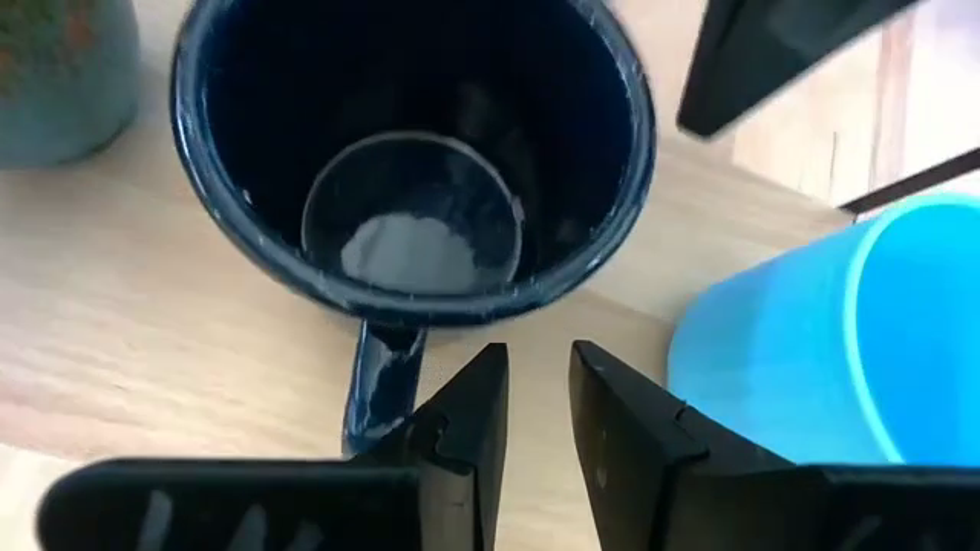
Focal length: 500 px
**Question:** Robot, how far are your fingertips from the handle? Tell me briefly.
**Answer:** The gap between the jaw tips and the handle is about 4.9 centimetres.

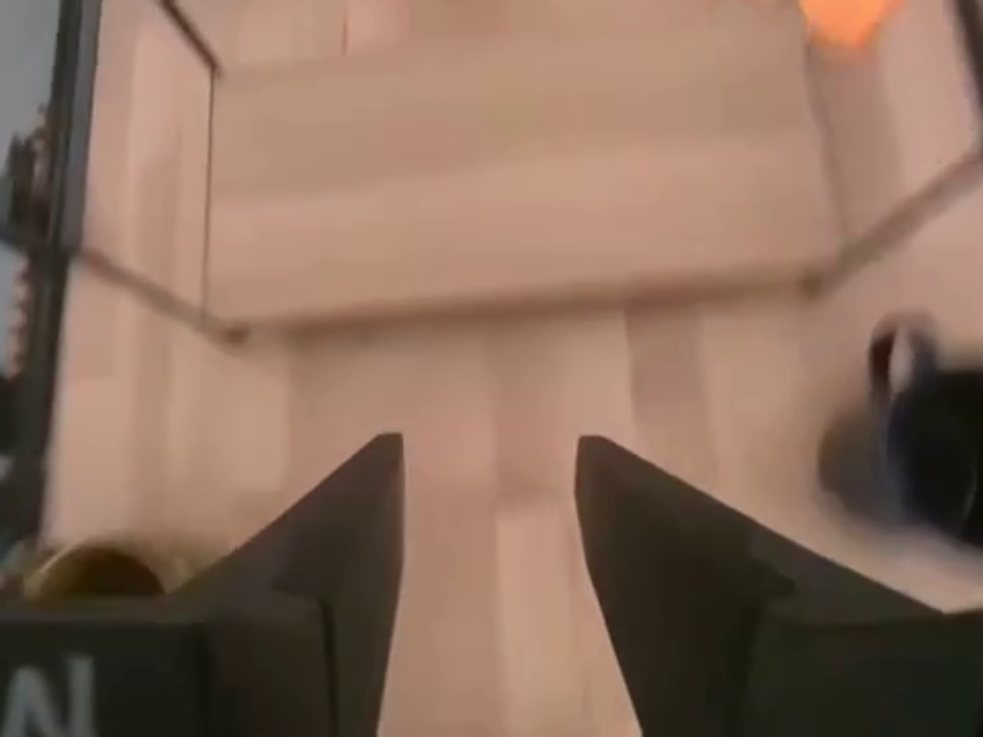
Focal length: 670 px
**Question:** Robot, how far are your fingertips from the handle? Tell me briefly.
**Answer:** The gap between the jaw tips and the handle is about 42.7 centimetres.

